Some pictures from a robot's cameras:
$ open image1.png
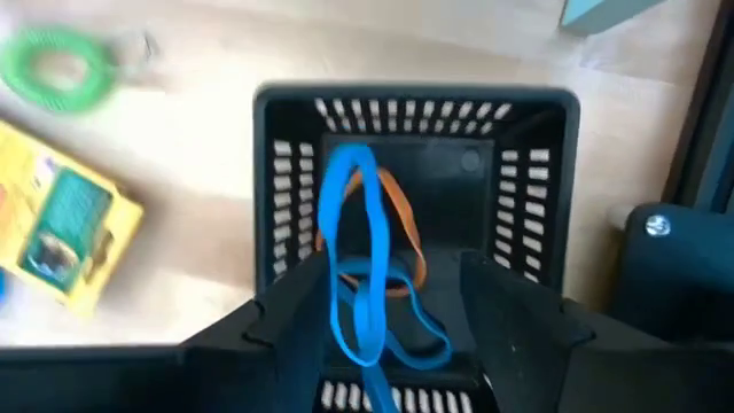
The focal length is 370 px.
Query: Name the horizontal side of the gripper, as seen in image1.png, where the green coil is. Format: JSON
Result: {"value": "left"}
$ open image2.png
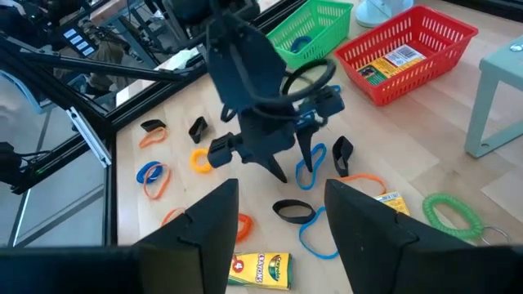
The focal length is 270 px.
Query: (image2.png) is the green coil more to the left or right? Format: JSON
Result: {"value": "right"}
